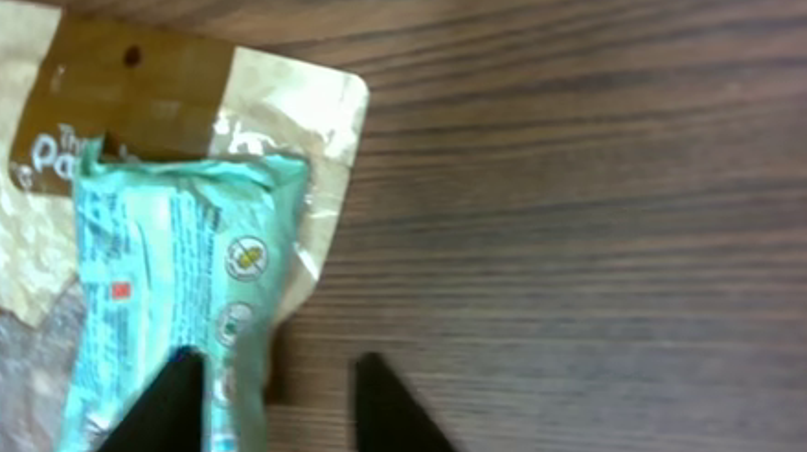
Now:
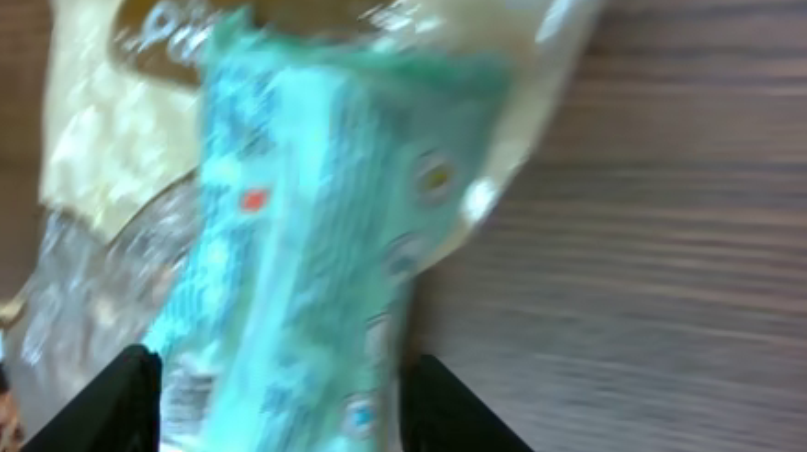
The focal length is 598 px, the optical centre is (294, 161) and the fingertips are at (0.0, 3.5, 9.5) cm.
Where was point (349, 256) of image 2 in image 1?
[198, 324]
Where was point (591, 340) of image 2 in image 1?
[417, 358]
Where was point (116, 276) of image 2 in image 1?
[47, 353]
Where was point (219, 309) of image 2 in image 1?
[111, 376]
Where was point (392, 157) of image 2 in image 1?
[213, 245]
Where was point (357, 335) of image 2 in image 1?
[211, 384]
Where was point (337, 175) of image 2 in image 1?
[182, 262]
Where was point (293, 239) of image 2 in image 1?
[157, 315]
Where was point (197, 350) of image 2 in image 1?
[99, 410]
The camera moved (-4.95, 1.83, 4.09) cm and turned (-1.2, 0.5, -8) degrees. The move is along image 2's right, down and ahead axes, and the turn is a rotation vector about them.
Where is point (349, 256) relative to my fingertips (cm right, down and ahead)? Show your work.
Match in image 1: (198, 324)
Lens distortion: small
Corrected for the turn = (198, 324) rotated by (1.2, -0.5, 8) degrees = (172, 296)
Parallax in x = 172 - 349 = -177 px
Pixels from centre = 172 - 294 = -122 px
Depth = (focal length × move right - pixels from centre × move ahead) / parallax = (598 × (-4.95) - (-122) × 4.09) / (-177) = (-2960.1 - (-498.98)) / (-177) = -2461.12 / (-177) = 13.9 cm
Right of the camera = (x - centre x) × depth / focal length = (349 - 294) × 13.9 / 598 = 1.3 cm
Down from the camera = (y - centre y) × depth / focal length = (256 - 161) × 13.9 / 598 = 2.2 cm
Offset = (right, down, depth) - fingertips = (1.3, 2.2, 13.9) - (0.0, 3.5, 9.5) = (1.3, -1.3, 4.4) cm
Between the fingers? no
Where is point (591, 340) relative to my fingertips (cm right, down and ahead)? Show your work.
Match in image 1: (417, 358)
Lens distortion: small
Corrected for the turn = (417, 358) rotated by (1.2, -0.5, 8) degrees = (383, 359)
Parallax in x = 383 - 591 = -208 px
Pixels from centre = 383 - 294 = 89 px
Depth = (focal length × move right - pixels from centre × move ahead) / parallax = (598 × (-4.95) - 89 × 4.09) / (-208) = (-2960.1 - 364.01) / (-208) = -3324.11 / (-208) = 16.0 cm
Right of the camera = (x - centre x) × depth / focal length = (591 - 294) × 16.0 / 598 = 7.9 cm
Down from the camera = (y - centre y) × depth / focal length = (340 - 161) × 16.0 / 598 = 4.8 cm
Offset = (right, down, depth) - fingertips = (7.9, 4.8, 16.0) - (0.0, 3.5, 9.5) = (7.9, 1.3, 6.5) cm
Between the fingers? no
